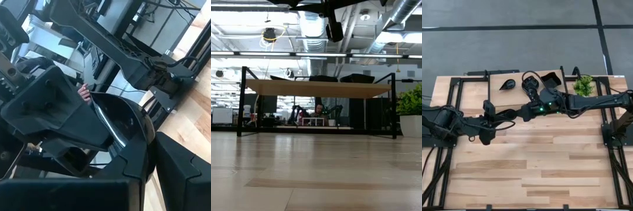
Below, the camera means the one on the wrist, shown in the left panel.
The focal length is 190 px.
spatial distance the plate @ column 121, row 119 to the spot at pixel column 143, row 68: 34.9 cm
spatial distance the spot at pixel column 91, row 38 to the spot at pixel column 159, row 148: 41.3 cm
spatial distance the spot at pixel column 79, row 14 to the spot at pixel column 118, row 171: 44.9 cm
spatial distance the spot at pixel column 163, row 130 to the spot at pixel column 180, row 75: 16.1 cm
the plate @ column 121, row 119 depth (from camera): 12.0 cm
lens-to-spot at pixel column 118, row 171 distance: 6.1 cm
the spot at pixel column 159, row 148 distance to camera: 8.8 cm
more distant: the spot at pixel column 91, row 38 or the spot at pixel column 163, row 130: the spot at pixel column 163, row 130
